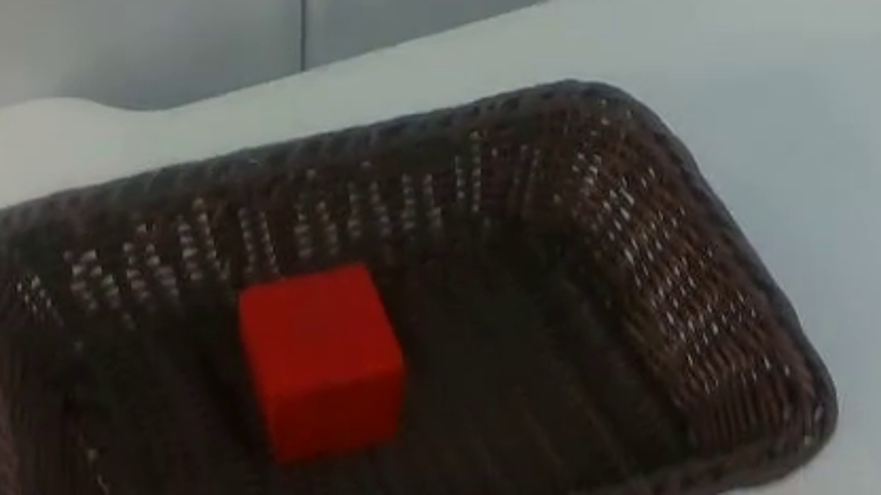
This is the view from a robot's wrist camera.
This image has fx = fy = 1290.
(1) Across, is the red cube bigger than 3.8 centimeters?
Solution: Yes.
